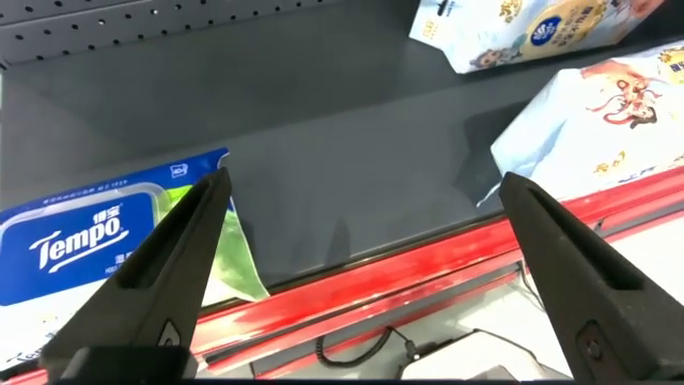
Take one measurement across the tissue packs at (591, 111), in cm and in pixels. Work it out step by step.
Real size ≈ 9.4 cm
Edge pixels: (581, 70), (610, 187)
Apparent size = √((610 − 581)² + (187 − 70)²) = 121 px
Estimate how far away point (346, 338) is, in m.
1.15
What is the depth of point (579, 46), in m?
0.38
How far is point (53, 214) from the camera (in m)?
0.24
